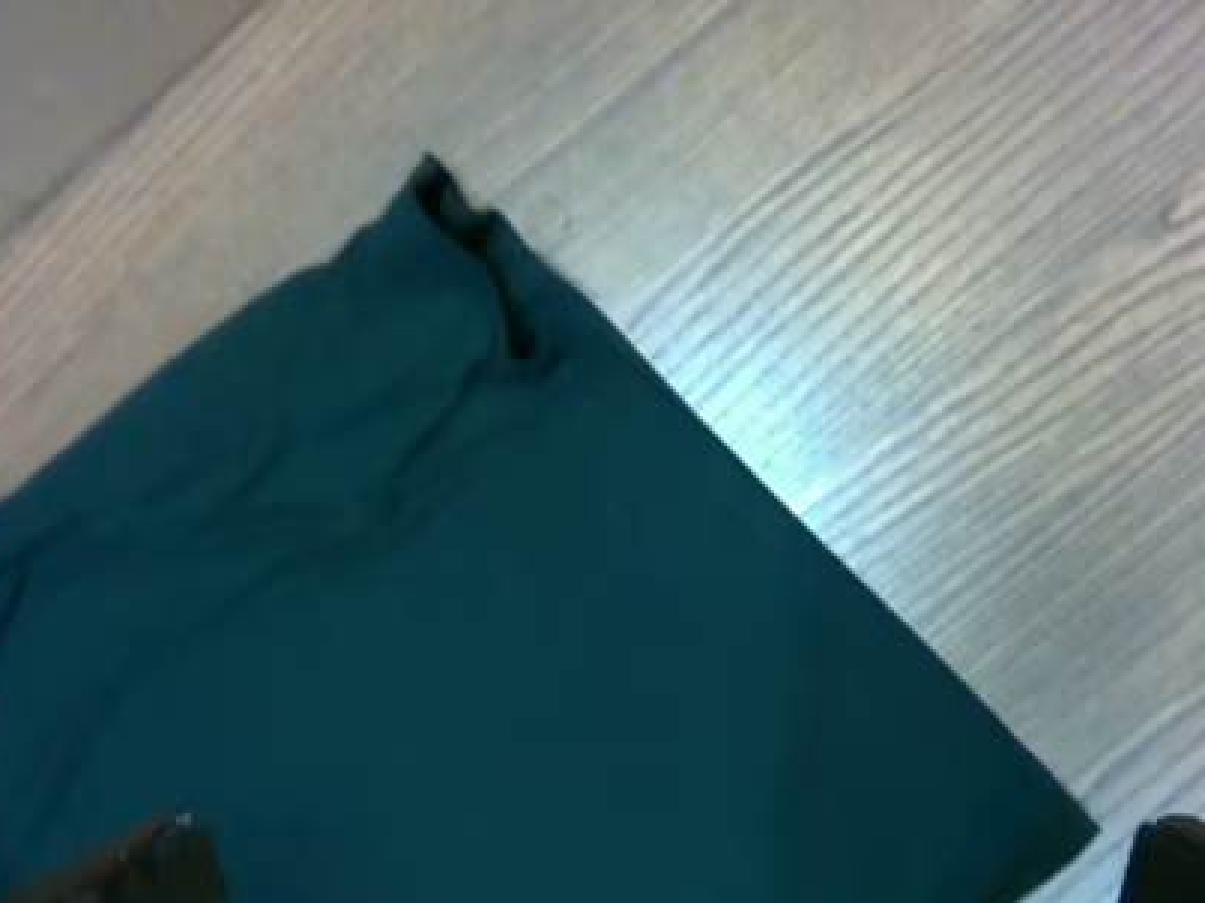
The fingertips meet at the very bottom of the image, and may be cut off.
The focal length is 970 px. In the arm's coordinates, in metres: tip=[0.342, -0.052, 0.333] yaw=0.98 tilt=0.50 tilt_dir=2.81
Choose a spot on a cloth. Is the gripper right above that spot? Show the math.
Cloth: at (396, 608)
Going straight down, the gripper lands at: (780, 630)
Error right in the image ≈ -0.183 m
Error up in the image ≈ 0.007 m
Image right, in the arm's axes = (cos(yaw), sin(yaw)) = (cos(0.98), sin(0.98)) = (0.557, 0.830)
Image up, in the arm's axes = (-sin(yaw), cos(yaw)) = (-0.830, 0.557)
Move = error right × image right + error up × image up = -0.183 × (0.557, 0.830) + 0.007 × (-0.830, 0.557) = (-0.108, -0.148) m
Goal = tip + move = (0.342, -0.052) + (-0.108, -0.148) = (0.234, -0.200) m
Length of the move = √((-0.108)² + (-0.148)²) = 0.183 m
Lined up (within 0.02 m)? 0.183 ≥ 0.02, so no
